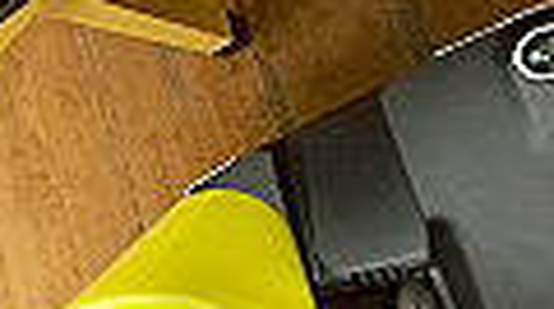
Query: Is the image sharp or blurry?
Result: Blurry and low-resolution
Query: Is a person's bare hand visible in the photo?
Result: No
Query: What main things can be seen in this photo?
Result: A brown wood-like surface, a dark grey device or panel, a bright yellow rounded object, and a yellowish angular piece
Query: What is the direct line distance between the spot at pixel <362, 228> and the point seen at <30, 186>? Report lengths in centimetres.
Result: I'd say 163 cm.
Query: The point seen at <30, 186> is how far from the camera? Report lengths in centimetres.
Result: The depth is 172 cm.
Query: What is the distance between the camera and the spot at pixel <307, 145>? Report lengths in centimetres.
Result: Estimated at 67 cm.
